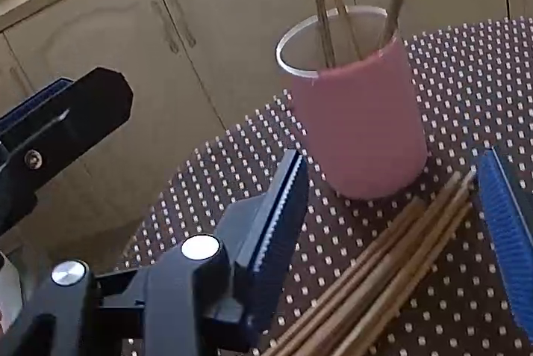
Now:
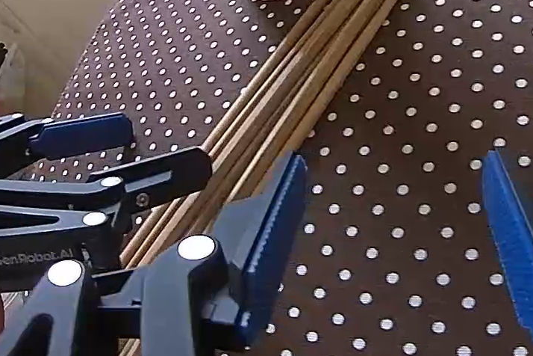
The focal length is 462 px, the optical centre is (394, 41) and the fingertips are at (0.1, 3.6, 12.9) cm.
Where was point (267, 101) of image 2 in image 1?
[364, 289]
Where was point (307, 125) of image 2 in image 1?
[394, 310]
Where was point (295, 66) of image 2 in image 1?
[385, 267]
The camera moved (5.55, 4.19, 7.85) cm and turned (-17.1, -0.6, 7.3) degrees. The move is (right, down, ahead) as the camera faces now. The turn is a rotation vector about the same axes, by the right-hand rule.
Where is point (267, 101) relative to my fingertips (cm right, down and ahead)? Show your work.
Same point in image 1: (364, 289)
Lens distortion: large, but it has little effect on this depth
With the camera's turn undone = (364, 289) rotated by (17.1, 0.6, -7.3) degrees = (392, 133)
Parallax in x = 392 - 267 = 125 px
Pixels from centre = 392 - 394 = -2 px
Depth = (focal length * move right - pixels from centre * move ahead) / parallax = (462 * 5.55 - (-2) * 7.85) / 125 = (2564.1 - (-15.7)) / 125 = 2579.8 / 125 = 20.6 cm
Right of the camera ~ -5.8 cm
Down from the camera ~ 2.8 cm
Offset = (right, down, depth) - fingertips = (-5.8, 2.8, 20.6) - (0.1, 3.6, 12.9) = (-5.9, -0.8, 7.7) cm
Would closing now pinch that exact spot? no
